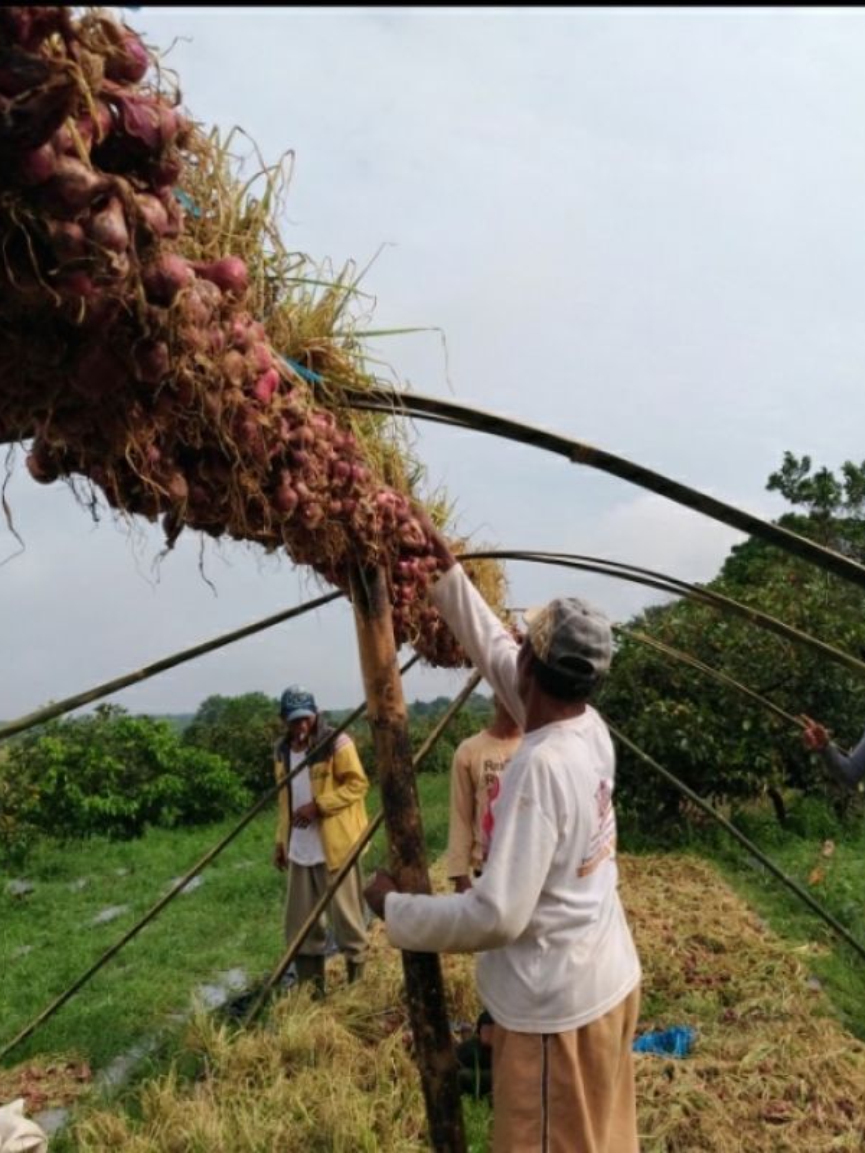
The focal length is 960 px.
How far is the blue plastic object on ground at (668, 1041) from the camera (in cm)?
399.8
